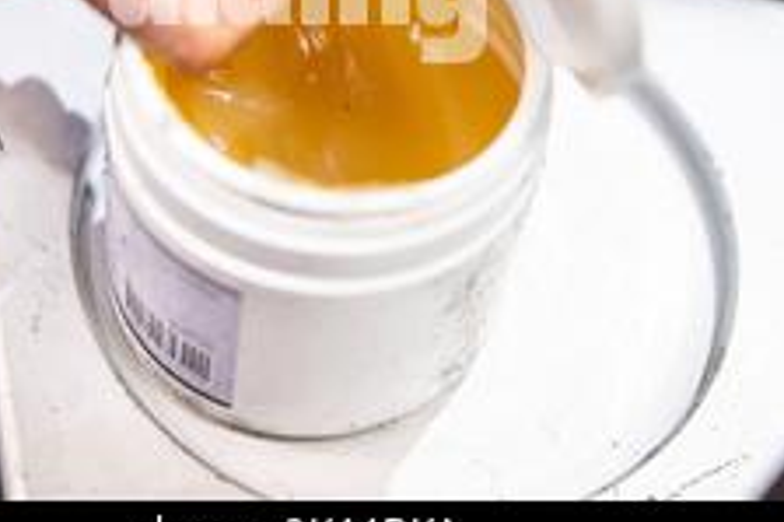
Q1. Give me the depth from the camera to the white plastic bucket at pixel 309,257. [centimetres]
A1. 55.0

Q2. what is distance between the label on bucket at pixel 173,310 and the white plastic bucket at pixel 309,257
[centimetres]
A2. 4.8

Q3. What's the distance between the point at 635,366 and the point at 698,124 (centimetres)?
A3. 8.2

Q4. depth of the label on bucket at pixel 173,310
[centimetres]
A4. 58.0

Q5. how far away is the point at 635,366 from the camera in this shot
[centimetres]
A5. 62.8

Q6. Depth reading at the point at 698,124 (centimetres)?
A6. 67.6

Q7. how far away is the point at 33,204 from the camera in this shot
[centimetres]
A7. 64.3

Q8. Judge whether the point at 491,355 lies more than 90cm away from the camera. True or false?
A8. false

